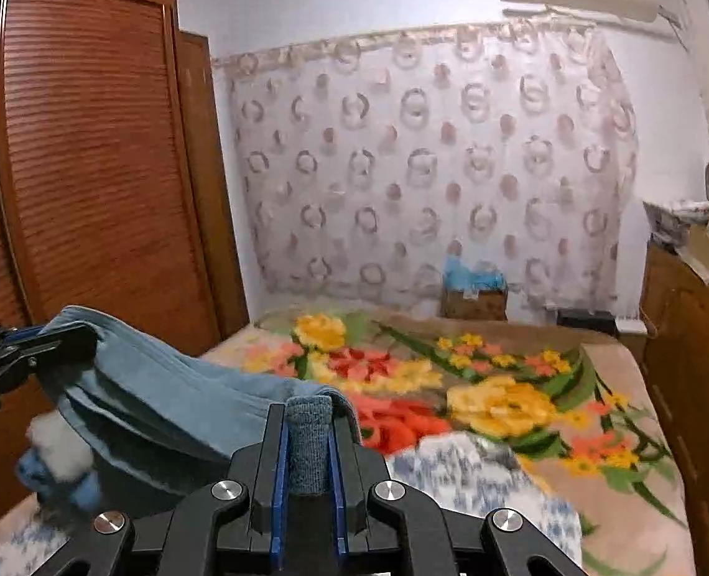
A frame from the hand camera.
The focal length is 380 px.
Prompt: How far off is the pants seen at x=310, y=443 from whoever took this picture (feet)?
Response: 0.4

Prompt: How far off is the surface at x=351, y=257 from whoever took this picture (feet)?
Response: 8.3

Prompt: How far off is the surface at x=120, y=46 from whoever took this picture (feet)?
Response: 3.2

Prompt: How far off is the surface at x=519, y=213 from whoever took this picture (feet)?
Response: 7.0

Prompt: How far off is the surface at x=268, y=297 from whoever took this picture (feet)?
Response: 9.2

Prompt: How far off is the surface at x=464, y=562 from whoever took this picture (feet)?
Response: 0.2

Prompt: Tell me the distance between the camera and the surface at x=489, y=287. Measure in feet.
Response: 7.2

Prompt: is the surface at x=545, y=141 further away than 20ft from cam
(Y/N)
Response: N.

